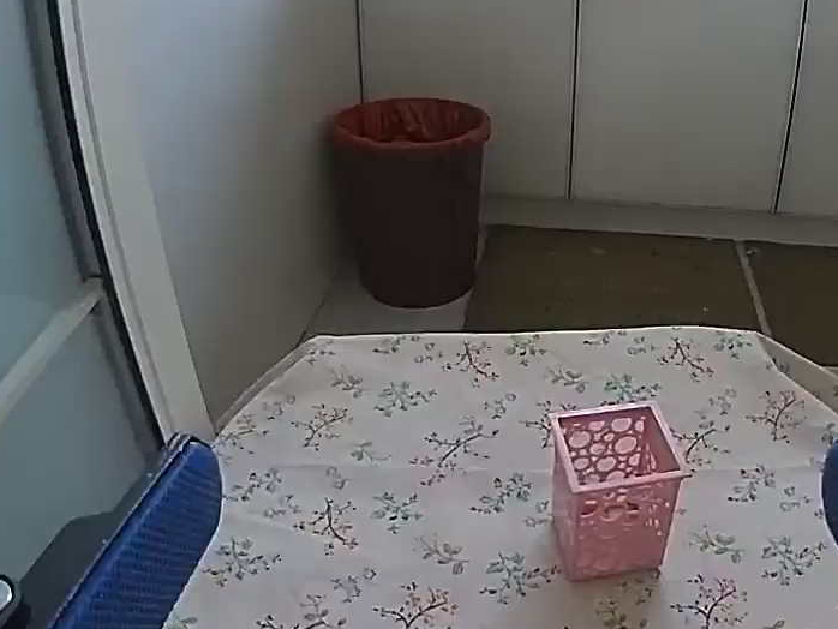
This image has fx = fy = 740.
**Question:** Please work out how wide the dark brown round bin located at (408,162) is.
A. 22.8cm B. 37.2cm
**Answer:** A

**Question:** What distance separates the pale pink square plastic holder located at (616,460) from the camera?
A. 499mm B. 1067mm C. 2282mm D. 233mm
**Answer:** A

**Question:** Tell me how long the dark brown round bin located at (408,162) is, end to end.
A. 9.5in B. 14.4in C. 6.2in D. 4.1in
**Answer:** B

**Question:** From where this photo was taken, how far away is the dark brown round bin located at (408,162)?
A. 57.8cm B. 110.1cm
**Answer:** B

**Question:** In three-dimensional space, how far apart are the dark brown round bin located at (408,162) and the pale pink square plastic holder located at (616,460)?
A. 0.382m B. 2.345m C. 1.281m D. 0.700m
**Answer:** D

